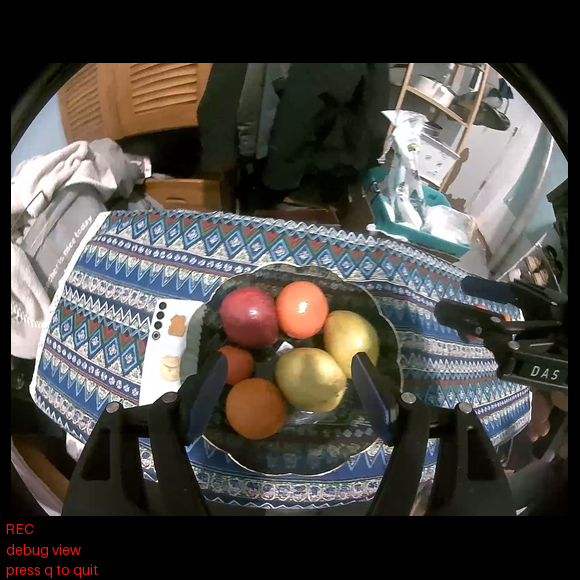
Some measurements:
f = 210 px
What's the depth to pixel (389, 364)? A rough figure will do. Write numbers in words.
Twenty-one centimetres.

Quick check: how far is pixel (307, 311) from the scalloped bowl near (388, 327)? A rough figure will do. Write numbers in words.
Ten centimetres.

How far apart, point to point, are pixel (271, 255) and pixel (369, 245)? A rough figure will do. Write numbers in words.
Seventeen centimetres.

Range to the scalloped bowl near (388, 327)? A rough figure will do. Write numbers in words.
Twenty-three centimetres.

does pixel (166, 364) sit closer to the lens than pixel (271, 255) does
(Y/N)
Y.

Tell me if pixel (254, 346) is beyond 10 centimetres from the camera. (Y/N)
Y.

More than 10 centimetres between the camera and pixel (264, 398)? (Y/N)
Y.

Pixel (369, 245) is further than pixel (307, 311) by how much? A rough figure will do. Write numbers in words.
Eleven centimetres.

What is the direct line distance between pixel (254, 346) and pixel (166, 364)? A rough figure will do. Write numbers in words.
Twelve centimetres.

